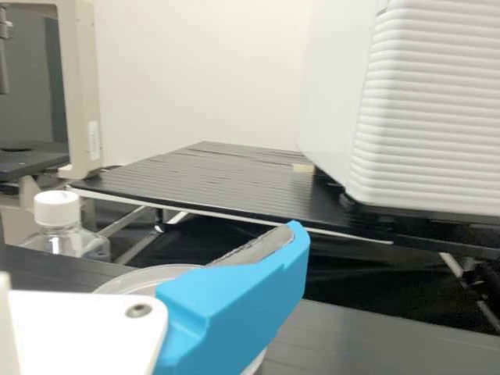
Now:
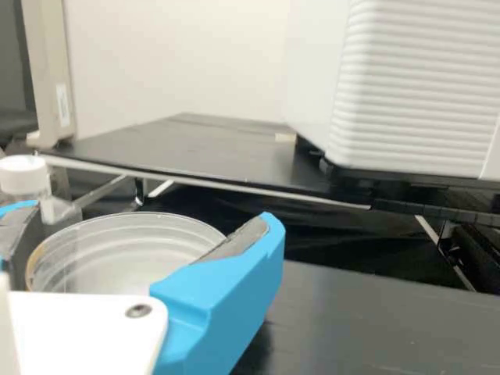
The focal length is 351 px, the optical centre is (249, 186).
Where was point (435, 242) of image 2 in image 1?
[457, 275]
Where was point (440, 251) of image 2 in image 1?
[462, 284]
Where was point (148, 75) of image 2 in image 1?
[169, 105]
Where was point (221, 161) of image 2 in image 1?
[242, 193]
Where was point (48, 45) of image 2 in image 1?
[82, 86]
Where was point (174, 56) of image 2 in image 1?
[195, 88]
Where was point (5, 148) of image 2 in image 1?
[36, 179]
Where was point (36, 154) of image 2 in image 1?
[69, 188]
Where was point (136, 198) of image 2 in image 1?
[156, 225]
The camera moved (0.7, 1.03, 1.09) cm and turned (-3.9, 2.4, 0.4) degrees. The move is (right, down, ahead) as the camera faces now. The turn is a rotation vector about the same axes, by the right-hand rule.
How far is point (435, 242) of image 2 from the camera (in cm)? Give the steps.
Match in image 1: (457, 275)
Lens distortion: small
With the camera's turn undone = (457, 275) rotated by (3.9, -2.4, -0.4) degrees = (435, 247)
Shift in y = 247 − 242 = 5 px, too small to triangulate
Depth by eye ≈ 65.5 cm
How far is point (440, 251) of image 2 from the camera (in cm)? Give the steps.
Match in image 1: (462, 284)
Lens distortion: small
With the camera's turn undone = (462, 284) rotated by (3.9, -2.4, -0.4) degrees = (440, 255)
Shift in y = 255 − 251 = 4 px, too small to triangulate
Depth by eye ≈ 61.9 cm
